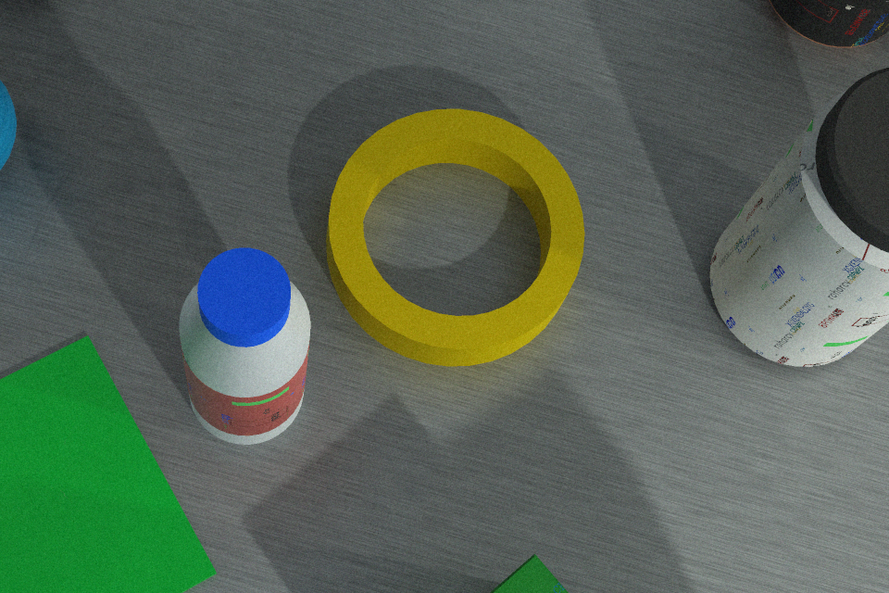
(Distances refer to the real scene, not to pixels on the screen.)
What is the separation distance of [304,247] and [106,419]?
106 mm

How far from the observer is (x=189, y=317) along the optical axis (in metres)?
0.517

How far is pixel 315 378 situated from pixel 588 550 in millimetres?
128

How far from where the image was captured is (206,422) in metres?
0.586

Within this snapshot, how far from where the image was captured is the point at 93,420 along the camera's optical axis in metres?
0.593

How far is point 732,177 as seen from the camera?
2.169 feet

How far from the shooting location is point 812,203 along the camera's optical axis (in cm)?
52.7

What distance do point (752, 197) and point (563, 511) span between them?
0.144 m

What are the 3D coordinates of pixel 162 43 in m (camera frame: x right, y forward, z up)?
(-0.120, 0.651, 0.108)

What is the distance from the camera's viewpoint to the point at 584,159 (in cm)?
65.6

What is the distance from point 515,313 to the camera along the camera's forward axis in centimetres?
60.4

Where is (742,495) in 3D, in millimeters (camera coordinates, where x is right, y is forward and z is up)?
(120, 616, -80)

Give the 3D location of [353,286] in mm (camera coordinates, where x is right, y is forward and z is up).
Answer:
(-36, 600, 4)

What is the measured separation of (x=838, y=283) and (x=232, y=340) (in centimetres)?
21.6

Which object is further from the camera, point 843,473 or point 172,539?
point 843,473

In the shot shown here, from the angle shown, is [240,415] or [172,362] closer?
[240,415]

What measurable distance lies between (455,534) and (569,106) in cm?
19.4

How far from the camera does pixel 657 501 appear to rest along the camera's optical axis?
0.611 meters

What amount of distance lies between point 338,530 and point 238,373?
0.104 m

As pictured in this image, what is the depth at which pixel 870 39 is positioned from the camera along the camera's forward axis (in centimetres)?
68.2
